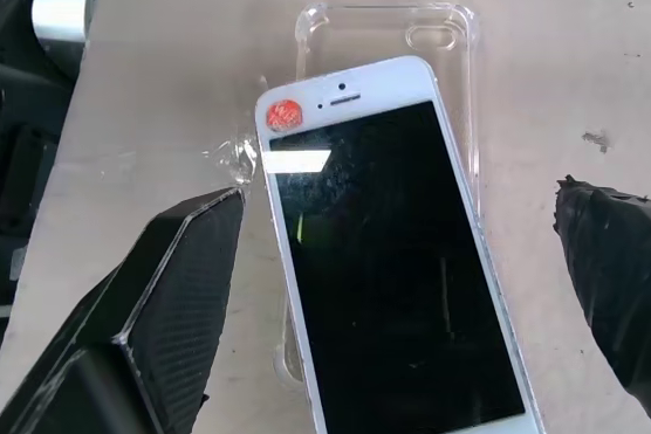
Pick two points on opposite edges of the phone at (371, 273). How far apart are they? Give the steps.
Physical size ≈ 5.5 cm
Edge pixels: (289, 294), (481, 247)
Size in the image = √((481 − 289)² + (294 − 247)²) = 198 px
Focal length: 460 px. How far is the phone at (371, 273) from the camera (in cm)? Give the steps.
Distance = focal length × physical size ÷ size in the image = 460 × 5.5 ÷ 198 = 12.8 cm
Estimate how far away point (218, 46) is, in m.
0.164
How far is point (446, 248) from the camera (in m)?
0.129
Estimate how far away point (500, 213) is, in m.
0.146
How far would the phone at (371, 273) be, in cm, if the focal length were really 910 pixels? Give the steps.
Distance = focal length × physical size ÷ size in the image = 910 × 5.5 ÷ 198 = 25.3 cm
